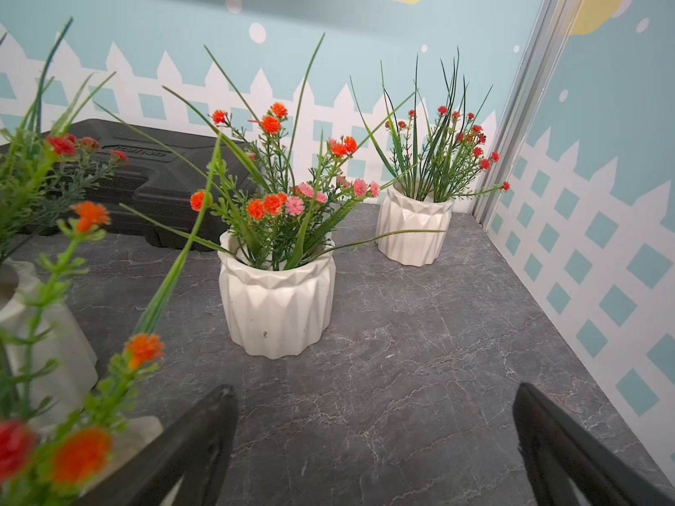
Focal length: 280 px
Q: Is the red flower at column 63, row 146 inside 80 mm of the manipulator's finger tips? Answer yes or no.
A: no
Q: how far from the pot at column 277, row 304 are the gripper tips right now
Reply in plain English.
A: Distance is 128 mm.
